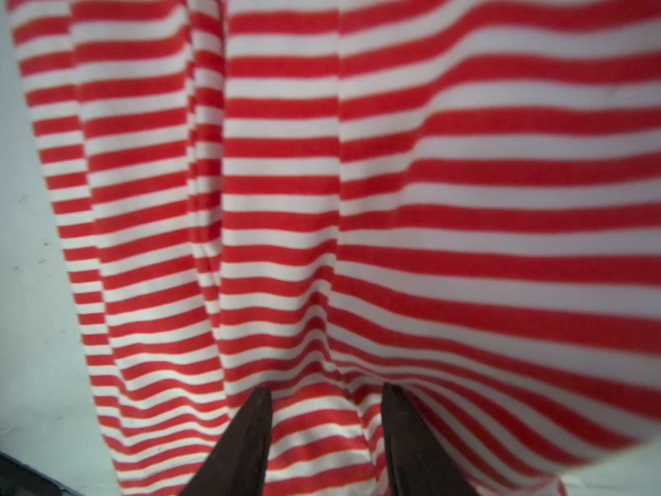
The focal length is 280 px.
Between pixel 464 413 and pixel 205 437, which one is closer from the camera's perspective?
pixel 464 413

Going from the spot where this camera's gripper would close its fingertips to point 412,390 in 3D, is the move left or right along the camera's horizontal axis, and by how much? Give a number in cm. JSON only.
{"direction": "right", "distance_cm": 2.8}

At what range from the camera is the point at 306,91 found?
0.215ft

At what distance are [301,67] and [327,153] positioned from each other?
0.019 m

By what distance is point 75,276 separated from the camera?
11.0 centimetres

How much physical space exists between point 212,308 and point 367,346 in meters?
0.058

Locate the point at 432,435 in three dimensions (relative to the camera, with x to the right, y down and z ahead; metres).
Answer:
(0.025, 0.043, 0.071)

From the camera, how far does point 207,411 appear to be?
4.71 inches

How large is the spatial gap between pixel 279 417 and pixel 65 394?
0.579 ft

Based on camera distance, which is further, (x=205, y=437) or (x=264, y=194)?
(x=205, y=437)

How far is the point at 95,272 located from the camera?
0.347ft

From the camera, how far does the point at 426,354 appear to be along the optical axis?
78mm

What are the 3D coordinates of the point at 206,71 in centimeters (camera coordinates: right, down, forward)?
(-3.3, -4.4, 7.2)

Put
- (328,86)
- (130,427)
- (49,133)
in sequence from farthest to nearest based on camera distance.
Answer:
1. (130,427)
2. (49,133)
3. (328,86)

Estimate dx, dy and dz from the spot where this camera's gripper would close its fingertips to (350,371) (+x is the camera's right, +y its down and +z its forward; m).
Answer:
(0.010, -0.008, 0.001)

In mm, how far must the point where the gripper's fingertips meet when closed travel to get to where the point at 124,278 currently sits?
79

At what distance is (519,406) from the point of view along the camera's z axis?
71mm

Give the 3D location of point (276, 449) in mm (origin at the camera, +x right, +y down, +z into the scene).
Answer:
(-20, 70, 105)

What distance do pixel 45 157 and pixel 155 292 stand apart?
0.056 metres

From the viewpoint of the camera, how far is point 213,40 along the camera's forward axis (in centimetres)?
6.9

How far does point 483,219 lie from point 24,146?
0.640 feet

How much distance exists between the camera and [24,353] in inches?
7.16

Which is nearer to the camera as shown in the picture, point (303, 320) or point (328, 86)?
point (328, 86)

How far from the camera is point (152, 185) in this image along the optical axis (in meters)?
0.086

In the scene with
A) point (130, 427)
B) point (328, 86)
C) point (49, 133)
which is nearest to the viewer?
point (328, 86)

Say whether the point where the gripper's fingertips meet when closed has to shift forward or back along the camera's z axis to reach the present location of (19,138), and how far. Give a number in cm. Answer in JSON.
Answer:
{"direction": "forward", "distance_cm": 3.1}
